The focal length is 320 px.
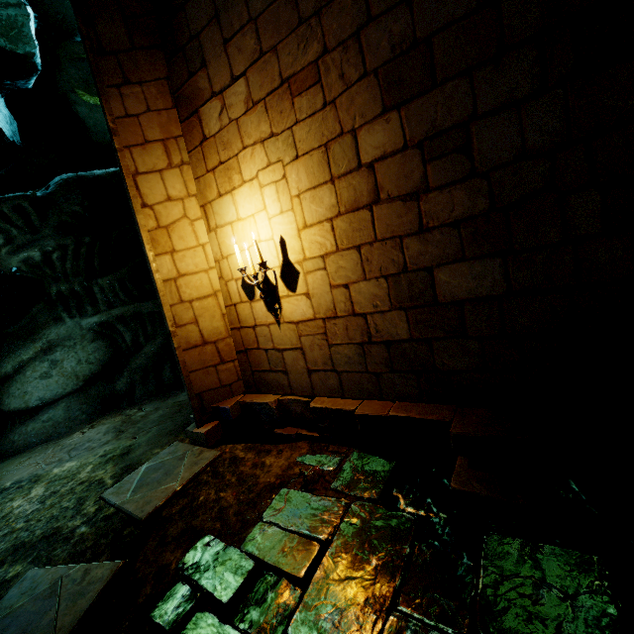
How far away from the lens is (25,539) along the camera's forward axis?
3.65m

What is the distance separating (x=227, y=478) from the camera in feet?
12.3

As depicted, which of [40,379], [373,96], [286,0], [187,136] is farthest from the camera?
[40,379]

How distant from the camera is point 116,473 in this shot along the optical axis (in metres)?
4.46

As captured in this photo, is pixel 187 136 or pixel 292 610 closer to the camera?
pixel 292 610

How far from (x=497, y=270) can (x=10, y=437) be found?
9165mm

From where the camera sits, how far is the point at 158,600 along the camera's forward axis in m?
2.61

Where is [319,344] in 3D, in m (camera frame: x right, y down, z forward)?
(0.03, 0.32, 3.69)

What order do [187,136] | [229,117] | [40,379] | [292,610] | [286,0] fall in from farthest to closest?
[40,379], [187,136], [229,117], [286,0], [292,610]

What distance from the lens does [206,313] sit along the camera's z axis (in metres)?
4.41

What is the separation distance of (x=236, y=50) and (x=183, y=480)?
4.82 metres

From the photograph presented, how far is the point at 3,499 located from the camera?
4598 mm

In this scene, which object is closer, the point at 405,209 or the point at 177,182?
the point at 405,209

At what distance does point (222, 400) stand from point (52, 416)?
462 cm

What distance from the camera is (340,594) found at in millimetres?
2195

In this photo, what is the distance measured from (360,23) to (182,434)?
551 centimetres

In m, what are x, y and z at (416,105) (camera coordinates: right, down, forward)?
(0.79, -1.67, 2.51)

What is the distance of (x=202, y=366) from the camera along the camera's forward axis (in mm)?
4520

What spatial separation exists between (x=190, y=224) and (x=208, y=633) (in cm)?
406

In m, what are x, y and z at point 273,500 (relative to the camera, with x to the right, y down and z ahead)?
(-0.44, 1.87, 3.23)

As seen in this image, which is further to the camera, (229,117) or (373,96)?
(229,117)

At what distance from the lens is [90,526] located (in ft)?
11.7

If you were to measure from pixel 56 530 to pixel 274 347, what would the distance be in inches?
127
